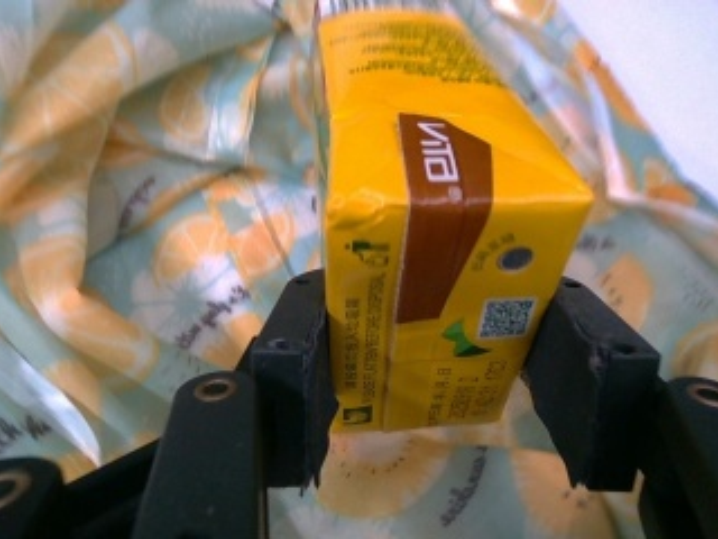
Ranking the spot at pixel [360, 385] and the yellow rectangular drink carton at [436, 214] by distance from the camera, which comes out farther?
spot at pixel [360, 385]
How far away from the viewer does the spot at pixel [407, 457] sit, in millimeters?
140
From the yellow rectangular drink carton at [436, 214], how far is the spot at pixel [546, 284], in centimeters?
2.5
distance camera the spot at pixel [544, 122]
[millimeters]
179
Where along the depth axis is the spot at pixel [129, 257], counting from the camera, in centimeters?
17.3
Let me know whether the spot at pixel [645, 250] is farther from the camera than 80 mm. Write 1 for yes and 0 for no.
1
